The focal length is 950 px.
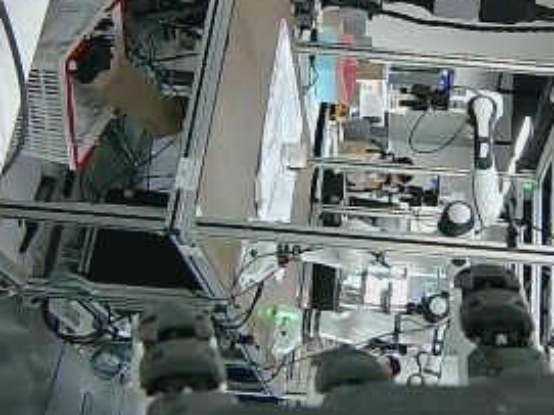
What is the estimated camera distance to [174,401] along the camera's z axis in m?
0.20

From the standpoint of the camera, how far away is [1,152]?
1.21 meters

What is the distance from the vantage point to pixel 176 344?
9.48 inches

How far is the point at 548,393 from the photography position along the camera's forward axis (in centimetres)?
12.0

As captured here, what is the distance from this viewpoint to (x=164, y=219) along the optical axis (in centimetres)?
228.4

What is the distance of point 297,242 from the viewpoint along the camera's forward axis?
2290 millimetres

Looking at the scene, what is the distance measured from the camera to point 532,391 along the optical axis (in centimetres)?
12.1

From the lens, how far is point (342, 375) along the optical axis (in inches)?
8.82
